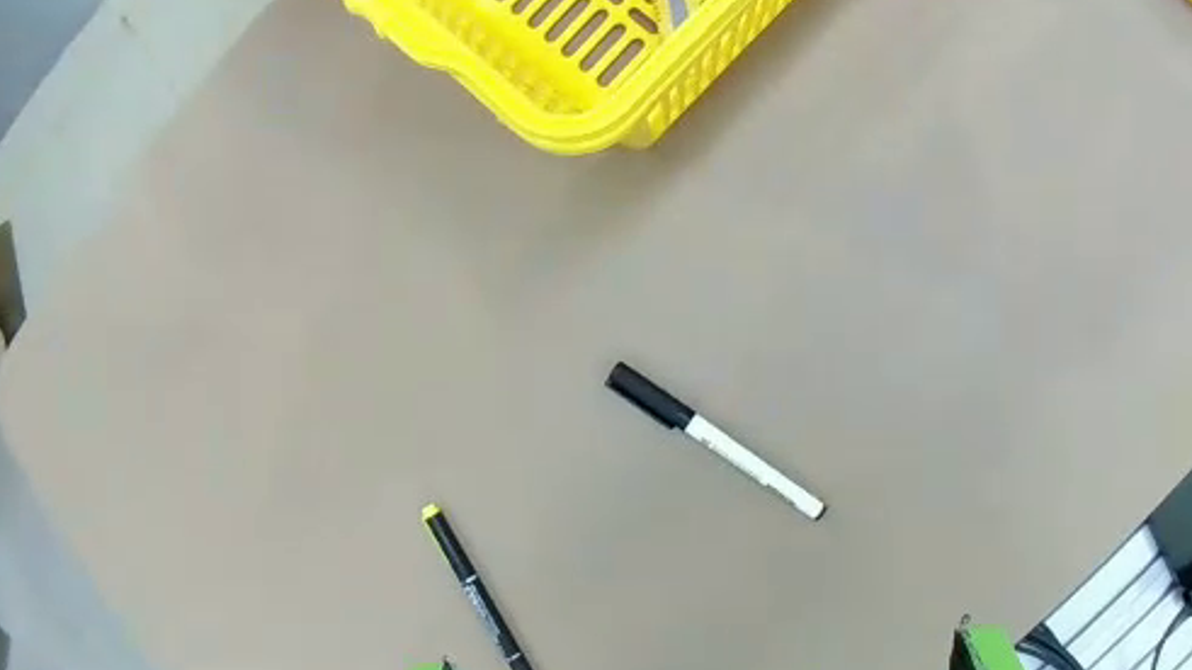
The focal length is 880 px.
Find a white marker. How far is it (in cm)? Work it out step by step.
Location: (627, 379)
Endpoints: (610, 372), (821, 512)
Size in pixels = sqrt((821 - 610)^2 + (512 - 372)^2) = 253 px
True size: about 13.5 cm
Distance from the camera = focal length * true size / size in pixels = 880 * 13.5 / 253 = 47.0 cm
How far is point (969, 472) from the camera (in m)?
0.458
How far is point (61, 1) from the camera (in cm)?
150.6
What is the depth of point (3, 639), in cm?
156.6
